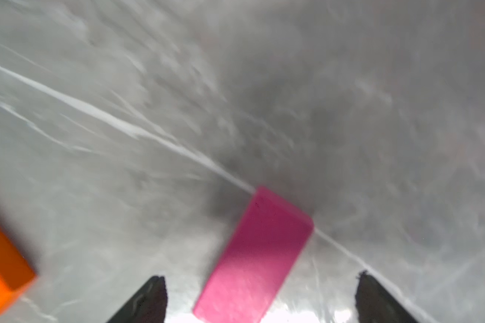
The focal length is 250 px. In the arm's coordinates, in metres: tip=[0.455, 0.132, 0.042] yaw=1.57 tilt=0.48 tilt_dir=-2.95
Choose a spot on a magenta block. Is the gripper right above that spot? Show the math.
Magenta block: pixel (273, 231)
Where the gripper would land: (255, 276)
Gap right in the picture ~ 0.008 m
Gap up in the picture ~ 0.018 m
Picture right, in the arm's axes = (cos(yaw), sin(yaw)) = (cos(1.57), sin(1.57)) = (0.001, 1.000)
Picture up, in the arm's axes = (-sin(yaw), cos(yaw)) = (-1.000, 0.001)
Move = gap right * picture right + gap up * picture up = 0.008 * (0.001, 1.000) + 0.018 * (-1.000, 0.001) = (-0.018, 0.008) m
New position = tip + move = (0.455, 0.132) + (-0.018, 0.008) = (0.437, 0.140) m
Distance to move = sqrt((-0.018)**2 + 0.008**2) = 0.01970 m
Lined up (within 0.02 m)? 0.01970 < 0.02, so yes
